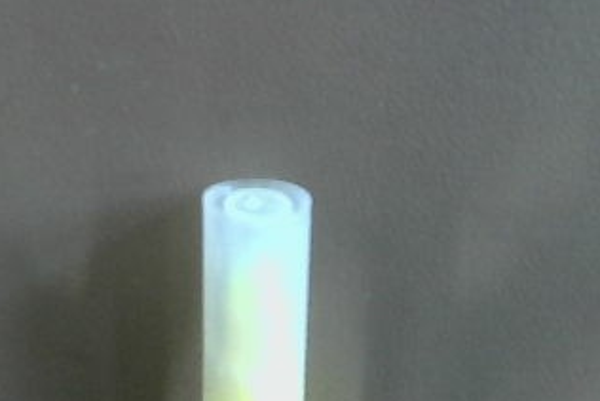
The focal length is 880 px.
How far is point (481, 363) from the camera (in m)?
0.146
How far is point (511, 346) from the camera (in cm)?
14.5
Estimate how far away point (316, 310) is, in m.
0.142
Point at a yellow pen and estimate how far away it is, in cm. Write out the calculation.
Pixel: (255, 219)
Opposite edges: (204, 355), (304, 355)
Apparent span = 304 - 204 = 100 px
True span: about 1.6 cm
Depth = focal length * true span / apparent span = 880 * 1.6 / 100 = 14.1 cm
